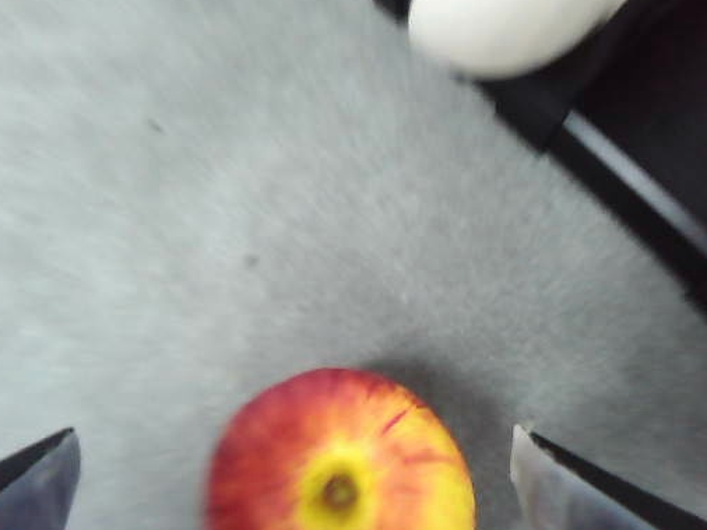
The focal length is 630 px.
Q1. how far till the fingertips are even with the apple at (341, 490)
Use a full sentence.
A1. The along-axis distance from the fingertips to the apple at (341, 490) works out to 1.0 centimetres.

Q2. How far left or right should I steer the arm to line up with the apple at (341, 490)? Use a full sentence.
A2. The lateral move that lines the hand up with the apple at (341, 490) is 0.9 centimetres to the right.

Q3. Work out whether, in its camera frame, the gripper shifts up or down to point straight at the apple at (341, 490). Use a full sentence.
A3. The gripper, to aim squarely at the apple at (341, 490), must move in the image down.

